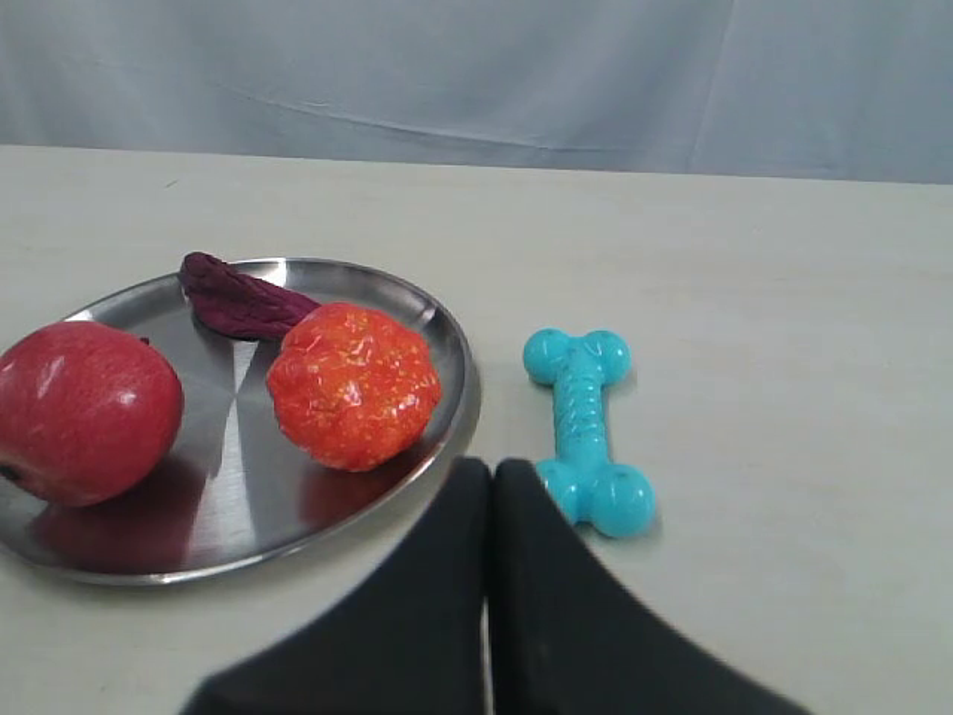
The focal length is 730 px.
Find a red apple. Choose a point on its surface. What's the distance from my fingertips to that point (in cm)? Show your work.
Where the fingertips would meet: at (484, 534), depth ≈ 12.0 cm
Red apple: at (91, 398), depth ≈ 31.4 cm
Forward = object depth − fingertip depth = 31.4 − 12.0 = 19.4 cm
Right of the fingertips ≈ -16.4 cm
Down from the fingertips ≈ -0.4 cm
Distance = √(forward² + right² + down²) = √(19.4² + (-16.4)² + (-0.4)²) = 25.4 cm
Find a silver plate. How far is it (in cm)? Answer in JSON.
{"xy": [236, 498], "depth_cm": 35.0}
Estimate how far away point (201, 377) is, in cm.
42.7
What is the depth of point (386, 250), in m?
0.55
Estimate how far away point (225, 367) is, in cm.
43.4
